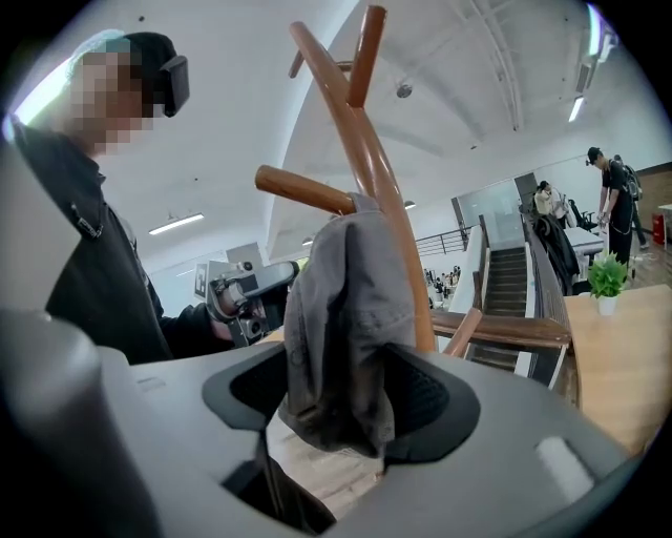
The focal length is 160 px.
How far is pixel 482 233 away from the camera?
12.603 ft

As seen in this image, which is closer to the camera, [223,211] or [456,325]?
[456,325]

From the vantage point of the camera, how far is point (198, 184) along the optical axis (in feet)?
8.03

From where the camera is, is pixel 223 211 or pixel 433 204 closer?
pixel 223 211

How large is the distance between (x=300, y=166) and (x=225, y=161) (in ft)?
7.72

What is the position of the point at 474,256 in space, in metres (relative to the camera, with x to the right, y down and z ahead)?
(3.406, -0.281, 3.270)

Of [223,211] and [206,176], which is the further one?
[223,211]

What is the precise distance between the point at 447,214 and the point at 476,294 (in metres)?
3.45

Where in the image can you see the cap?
[342, 315]

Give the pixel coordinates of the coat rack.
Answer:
(411, 257)

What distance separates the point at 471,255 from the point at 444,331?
4090 millimetres

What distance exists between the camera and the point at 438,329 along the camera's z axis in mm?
447

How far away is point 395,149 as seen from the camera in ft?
10.56

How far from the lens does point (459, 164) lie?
374.4cm

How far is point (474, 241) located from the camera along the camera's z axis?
339.5 centimetres

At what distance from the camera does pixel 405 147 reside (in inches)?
125.39

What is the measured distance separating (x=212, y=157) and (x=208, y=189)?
0.99 m

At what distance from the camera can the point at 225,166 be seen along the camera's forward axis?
7.767 feet

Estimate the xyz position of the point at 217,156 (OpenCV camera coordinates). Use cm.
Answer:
(-213.0, -198.5, 206.0)

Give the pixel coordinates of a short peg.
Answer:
[305, 192]
